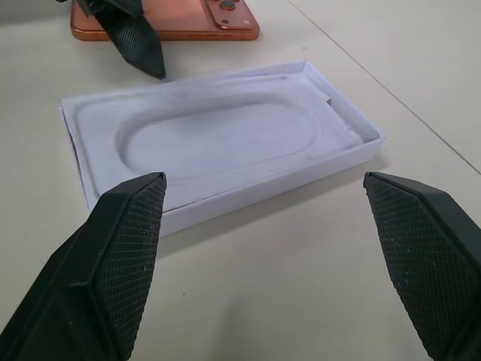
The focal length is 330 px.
[request] I need the length of the white box seen at column 235, row 140.
A) 11.5 inches
B) 7.4 inches
C) 28.0 inches
D) 18.0 inches
[reply] B
[request] Tell me how far it is between the white box seen at column 235, row 140 and the orange phone seen at column 181, row 16.
A) 6.0 inches
B) 3.8 inches
C) 2.5 inches
D) 1.6 inches
[reply] A
[request] How far off is the white box seen at column 235, row 140 from whoever took this picture?
A) 14.1 inches
B) 8.6 inches
[reply] B
